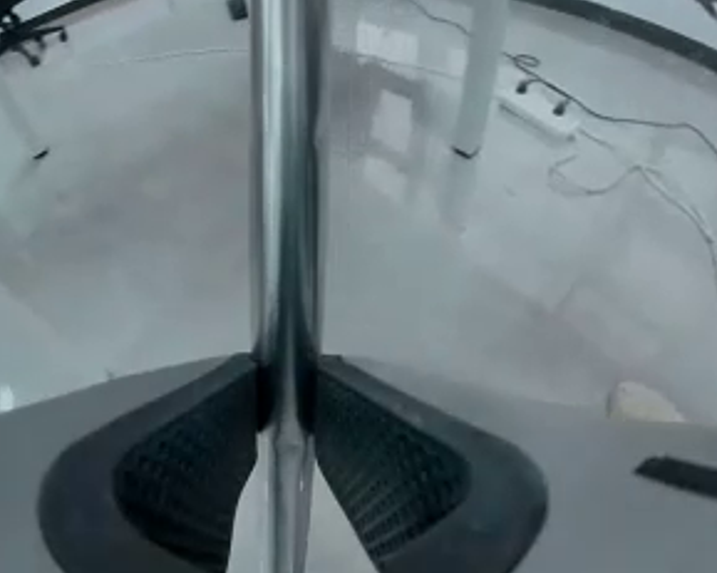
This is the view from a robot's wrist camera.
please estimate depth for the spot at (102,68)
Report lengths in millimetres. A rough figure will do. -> It's about 1179 mm away.
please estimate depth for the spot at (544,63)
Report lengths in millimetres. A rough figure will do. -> It's about 1122 mm away.
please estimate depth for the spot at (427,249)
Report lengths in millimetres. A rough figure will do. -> It's about 705 mm away.
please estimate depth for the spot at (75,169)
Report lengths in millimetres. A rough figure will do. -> It's about 810 mm away.
